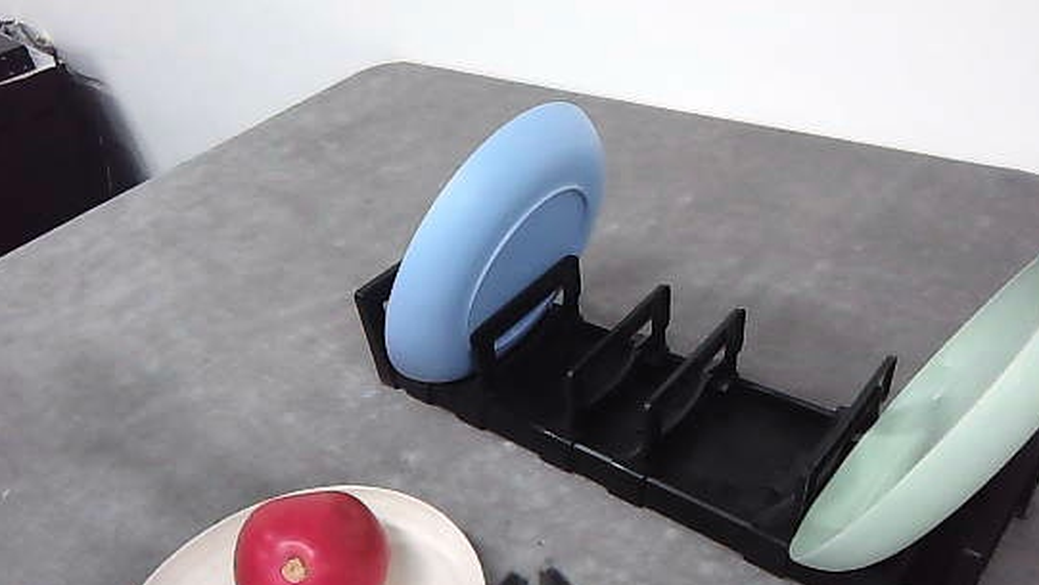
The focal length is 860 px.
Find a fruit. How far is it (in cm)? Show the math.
Pixel: (311, 561)
Endpoints: (234, 564), (388, 564)
Apparent span = 388 − 234 = 154 px
True span ≈ 7.5 cm
Depth = focal length × true span ÷ apparent span = 860 × 7.5 ÷ 154 = 41.9 cm
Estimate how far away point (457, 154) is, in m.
0.904
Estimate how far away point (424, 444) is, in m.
0.577
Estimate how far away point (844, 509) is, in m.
0.461
